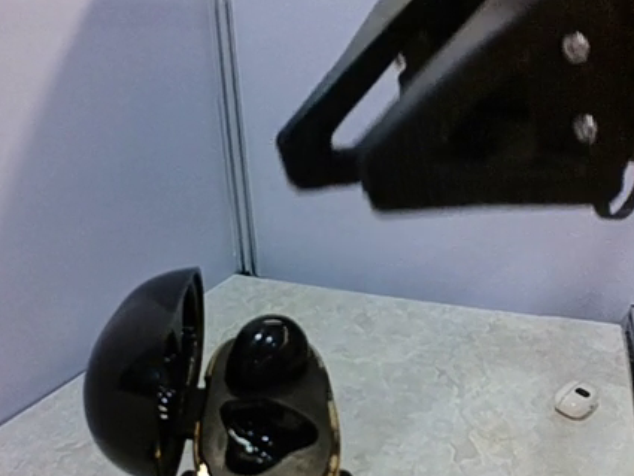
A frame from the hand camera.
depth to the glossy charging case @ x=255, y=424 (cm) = 8
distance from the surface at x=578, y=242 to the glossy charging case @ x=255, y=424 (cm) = 79
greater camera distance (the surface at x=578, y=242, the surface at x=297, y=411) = surface at x=578, y=242
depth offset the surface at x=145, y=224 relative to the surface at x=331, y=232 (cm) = -16
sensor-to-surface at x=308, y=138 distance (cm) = 13
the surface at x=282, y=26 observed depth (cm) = 85
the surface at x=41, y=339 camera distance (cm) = 60
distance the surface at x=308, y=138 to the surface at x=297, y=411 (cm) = 7
